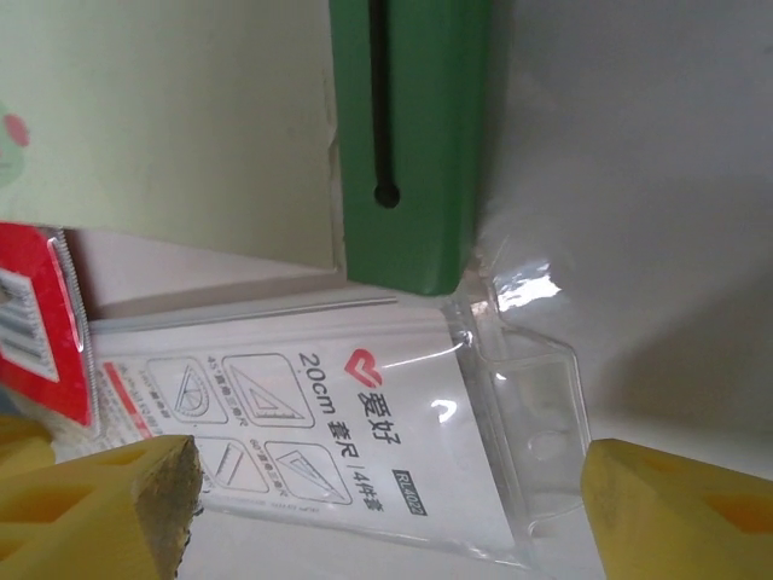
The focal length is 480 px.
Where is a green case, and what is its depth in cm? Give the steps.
Position in the image: (417, 133)
Endpoints: (339, 148), (481, 148)
Apparent size = 481 - 339 = 142 px
Actual size ~ 2.2 cm
Depth = focal length * actual size / apparent size = 480 * 2.2 / 142 = 7.4 cm
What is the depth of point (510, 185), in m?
0.081
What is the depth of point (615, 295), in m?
0.083
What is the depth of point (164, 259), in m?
0.127
